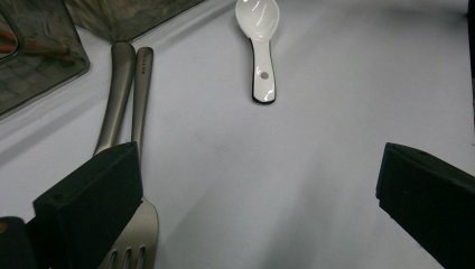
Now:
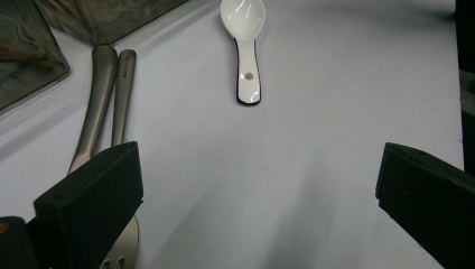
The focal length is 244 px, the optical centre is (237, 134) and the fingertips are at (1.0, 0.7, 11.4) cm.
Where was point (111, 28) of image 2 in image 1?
[129, 26]
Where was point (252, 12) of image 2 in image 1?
[267, 14]
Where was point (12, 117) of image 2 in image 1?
[36, 108]
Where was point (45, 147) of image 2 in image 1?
[68, 138]
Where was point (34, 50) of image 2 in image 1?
[57, 46]
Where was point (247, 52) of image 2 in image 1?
[262, 52]
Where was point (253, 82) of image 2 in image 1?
[268, 81]
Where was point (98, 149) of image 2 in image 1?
[117, 142]
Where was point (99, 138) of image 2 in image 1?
[120, 131]
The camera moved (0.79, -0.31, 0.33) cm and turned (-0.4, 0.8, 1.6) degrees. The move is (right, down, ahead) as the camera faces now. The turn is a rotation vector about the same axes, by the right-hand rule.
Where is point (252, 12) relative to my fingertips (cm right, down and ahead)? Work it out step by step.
Match in image 1: (267, 14)
Lens distortion: small
Corrected for the turn = (267, 14) rotated by (0.4, -0.8, -1.6) degrees = (260, 11)
Shift in x = 260 - 252 = 8 px, too small to triangulate
Depth ≈ 22.8 cm
Right of the camera = (x - centre x) * depth / focal length = (252 - 237) * 22.8 / 244 = 1.4 cm
Down from the camera = (y - centre y) * depth / focal length = (12 - 134) * 22.8 / 244 = -11.4 cm
Offset = (right, down, depth) - fingertips = (1.4, -11.4, 22.8) - (1.0, 0.7, 11.4) = (0.4, -12.1, 11.4) cm
Would closing now pinch that exact spot? no
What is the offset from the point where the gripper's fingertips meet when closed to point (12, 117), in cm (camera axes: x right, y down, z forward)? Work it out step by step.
Match in image 1: (36, 108)
Lens distortion: small
Corrected for the turn = (36, 108) rotated by (0.4, -0.8, -1.6) degrees = (29, 112)
Shift in x = 29 - 12 = 17 px
Pixels from centre = 29 - 237 = -208 px
Depth = (focal length * move right - pixels from centre * move ahead) / shift = (244 * 0.79 - (-208) * 0.33) / 17 = (192.76 - (-68.64)) / 17 = 261.4 / 17 = 15.4 cm
Right of the camera = (x - centre x) * depth / focal length = (12 - 237) * 15.4 / 244 = -14.2 cm
Down from the camera = (y - centre y) * depth / focal length = (117 - 134) * 15.4 / 244 = -1.1 cm
Offset = (right, down, depth) - fingertips = (-14.2, -1.1, 15.4) - (1.0, 0.7, 11.4) = (-15.2, -1.8, 4.0) cm
Would closing now pinch that exact spot? no
